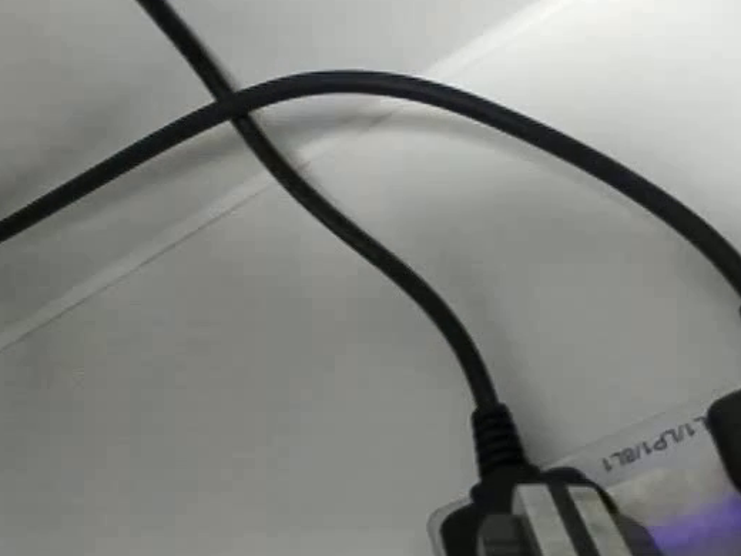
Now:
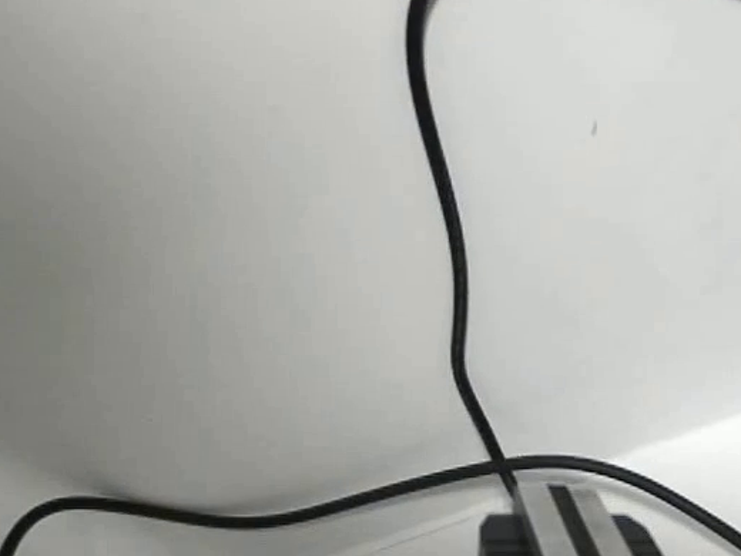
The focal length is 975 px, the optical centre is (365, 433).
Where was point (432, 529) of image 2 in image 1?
[202, 224]
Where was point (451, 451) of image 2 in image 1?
[165, 99]
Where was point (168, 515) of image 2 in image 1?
out of view
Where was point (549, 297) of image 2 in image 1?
out of view
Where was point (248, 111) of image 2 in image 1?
out of view
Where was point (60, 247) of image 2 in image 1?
out of view
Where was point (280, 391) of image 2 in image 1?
out of view
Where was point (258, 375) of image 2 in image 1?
out of view
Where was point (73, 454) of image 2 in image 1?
out of view
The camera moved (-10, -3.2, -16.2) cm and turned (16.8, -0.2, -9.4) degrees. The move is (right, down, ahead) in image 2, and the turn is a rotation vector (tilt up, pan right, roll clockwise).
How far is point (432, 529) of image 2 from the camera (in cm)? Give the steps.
Same point in image 1: (202, 224)
Lens distortion: small
Corrected for the turn = (202, 224) rotated by (-16.8, 0.2, 9.4) degrees = (221, 489)
Disparity in x = 221 - 432 = -211 px
Pixels from centre = 221 - 365 = -144 px
Depth = (focal length × move right - pixels from centre × move ahead) / disparity = (975 × (-10) - (-144) × (-16.2)) / (-211) = (-9750 - 2332.8) / (-211) = -12082.8 / (-211) = 57.3 cm
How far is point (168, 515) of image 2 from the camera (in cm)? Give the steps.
Same point in image 1: out of view, so can't triangulate
Depth ≈ 54.6 cm
